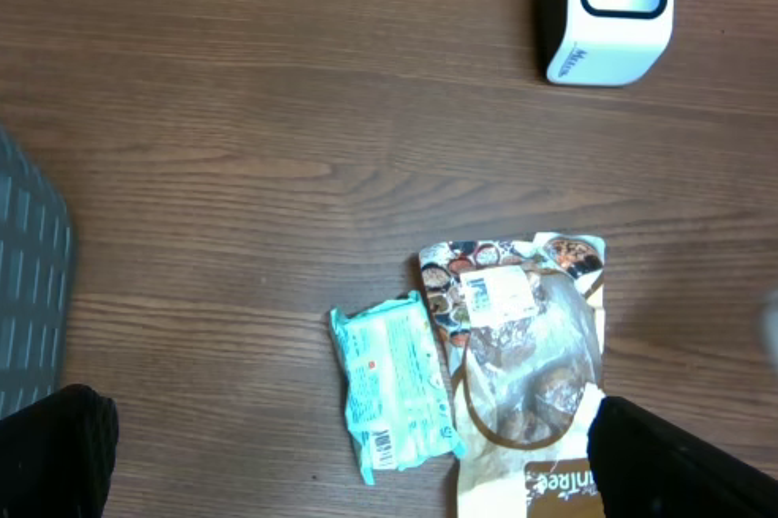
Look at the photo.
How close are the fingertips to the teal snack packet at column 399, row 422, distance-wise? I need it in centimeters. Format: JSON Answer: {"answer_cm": 28.5}
